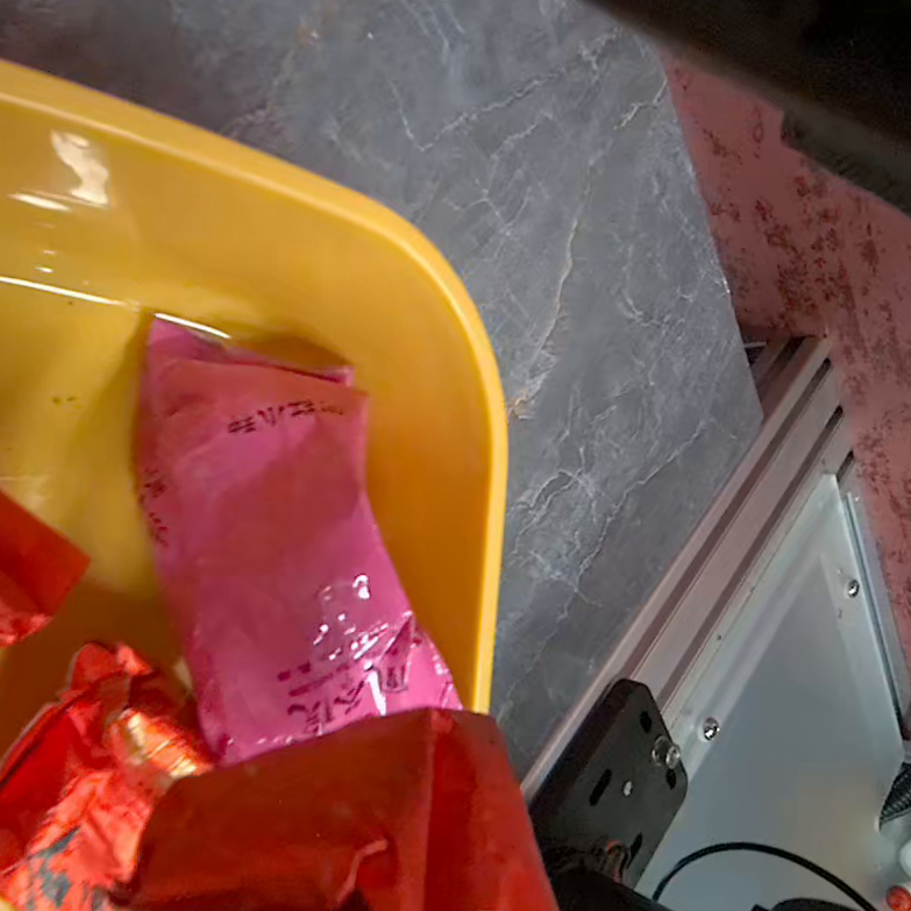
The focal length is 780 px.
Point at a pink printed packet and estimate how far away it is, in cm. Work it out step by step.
Position in the image: (308, 648)
Endpoints: (154, 556), (367, 497)
Size in pixels = sqrt((367 - 154)**2 + (556 - 497)**2) = 221 px
Actual size ~ 5.0 cm
Distance = focal length * actual size / size in pixels = 780 * 5.0 / 221 = 17.6 cm
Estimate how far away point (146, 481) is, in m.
0.183
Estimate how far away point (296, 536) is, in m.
0.171
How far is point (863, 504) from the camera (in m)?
0.458
